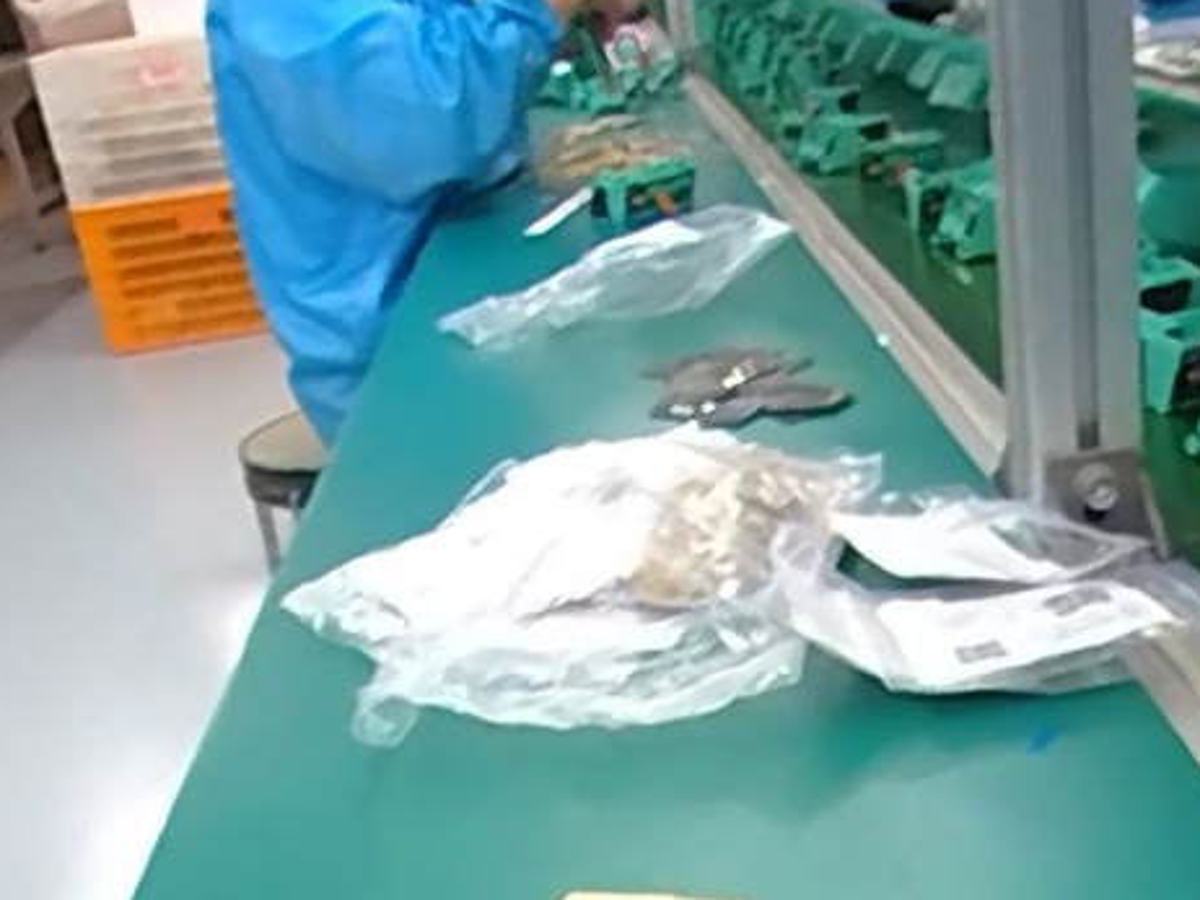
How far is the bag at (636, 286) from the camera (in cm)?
102.1
